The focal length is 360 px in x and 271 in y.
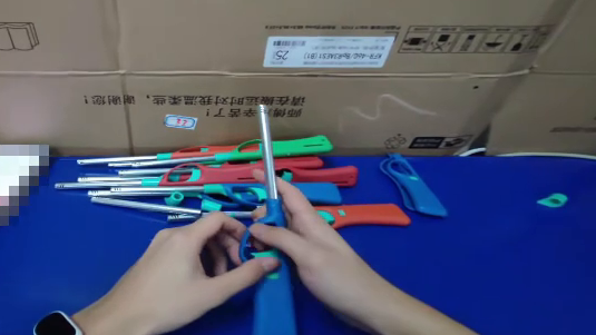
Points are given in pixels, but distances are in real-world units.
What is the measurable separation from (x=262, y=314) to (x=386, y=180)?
1.004 ft

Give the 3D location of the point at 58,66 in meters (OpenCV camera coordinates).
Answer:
(-0.272, -0.155, 0.343)

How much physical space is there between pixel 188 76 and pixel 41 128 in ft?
0.74

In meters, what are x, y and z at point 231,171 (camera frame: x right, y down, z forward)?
(-0.080, 0.006, 0.438)

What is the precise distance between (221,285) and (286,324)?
0.07 m

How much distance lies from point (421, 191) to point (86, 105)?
440mm

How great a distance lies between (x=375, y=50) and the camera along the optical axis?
0.44 m

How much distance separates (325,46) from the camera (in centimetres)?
41.8

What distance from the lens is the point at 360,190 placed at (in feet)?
1.68

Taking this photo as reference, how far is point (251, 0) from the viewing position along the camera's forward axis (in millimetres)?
350

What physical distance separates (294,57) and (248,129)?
0.14 m

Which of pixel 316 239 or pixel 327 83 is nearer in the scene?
pixel 316 239

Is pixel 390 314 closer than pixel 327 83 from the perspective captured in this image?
Yes

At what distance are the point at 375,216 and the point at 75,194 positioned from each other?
1.130ft

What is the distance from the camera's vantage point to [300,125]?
516mm

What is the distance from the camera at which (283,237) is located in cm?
28.3

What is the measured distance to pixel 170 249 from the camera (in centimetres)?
25.6

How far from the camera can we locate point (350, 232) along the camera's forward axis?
444 millimetres

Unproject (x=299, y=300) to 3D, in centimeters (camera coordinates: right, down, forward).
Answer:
(-0.4, 13.2, 30.7)

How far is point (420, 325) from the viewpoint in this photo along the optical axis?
0.873ft
